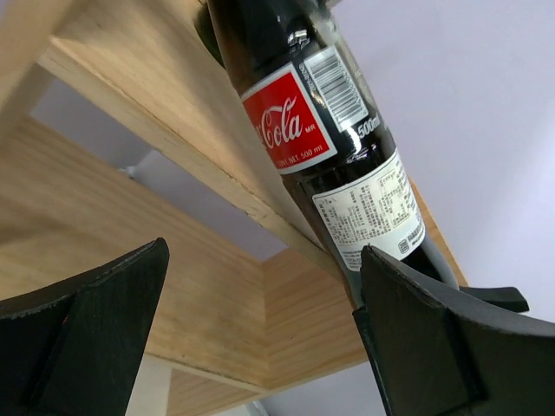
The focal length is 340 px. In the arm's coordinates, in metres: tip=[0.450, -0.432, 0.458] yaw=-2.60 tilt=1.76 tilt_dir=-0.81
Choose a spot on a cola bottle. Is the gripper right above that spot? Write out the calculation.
Cola bottle: at (297, 80)
Spot straight below the gripper: (27, 404)
Gap right in the picture: about -0.039 m (measured parallel to the ground, though from here the point appears right of the landing spot)
Gap up in the picture: about 0.038 m
Picture right, in the arm's axes = (cos(yaw), sin(yaw)) = (cos(-2.60), sin(-2.60)) = (-0.857, -0.516)
Picture up, in the arm's axes = (-sin(yaw), cos(yaw)) = (0.516, -0.857)
Move = gap right * picture right + gap up * picture up = -0.039 * (-0.857, -0.516) + 0.038 * (0.516, -0.857) = (0.053, -0.012) m
Target = tip + move = (0.450, -0.432) + (0.053, -0.012) = (0.503, -0.444) m
Length of the move = sqrt(0.053^2 + (-0.012)^2) = 0.054 m
Lined up (within 0.02 m)? 0.054 >= 0.02, so no
